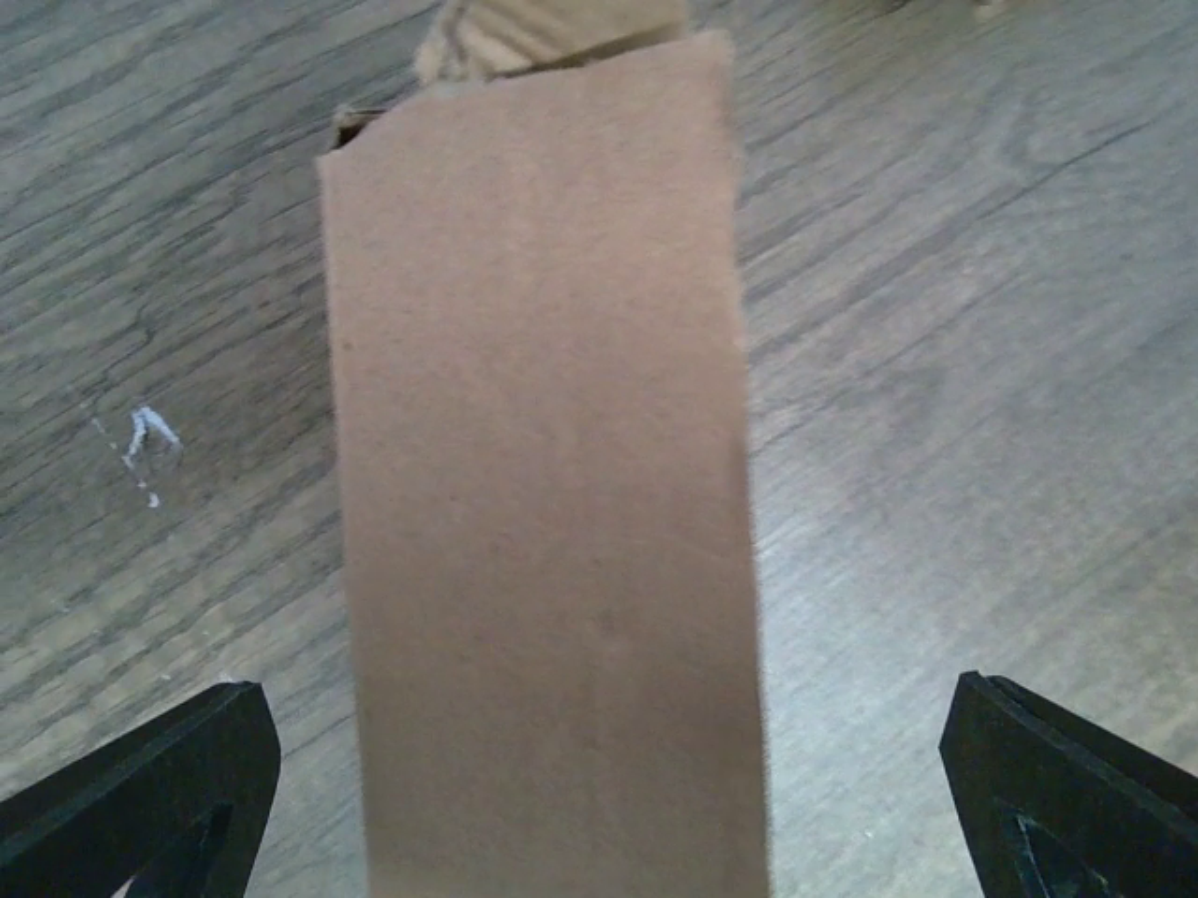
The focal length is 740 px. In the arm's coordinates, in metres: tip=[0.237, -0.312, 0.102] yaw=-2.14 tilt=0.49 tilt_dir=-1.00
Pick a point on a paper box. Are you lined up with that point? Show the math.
Paper box: pixel (534, 290)
Where the gripper would land: (611, 722)
Offset right in the picture ≈ -0.011 m
Offset up in the picture ≈ 0.053 m
Picture right, in the arm's axes = (cos(yaw), sin(yaw)) = (cos(-2.14), sin(-2.14)) = (-0.539, -0.842)
Picture up, in the arm's axes = (-sin(yaw), cos(yaw)) = (0.842, -0.539)
Move = offset right * picture right + offset up * picture up = -0.011 * (-0.539, -0.842) + 0.053 * (0.842, -0.539) = (0.051, -0.019) m
Goal = tip + move = (0.237, -0.312) + (0.051, -0.019) = (0.288, -0.331) m
Distance to move = sqrt(0.051^2 + (-0.019)^2) = 0.054 m
Lined up (within 0.02 m)? 0.054 >= 0.02, so no
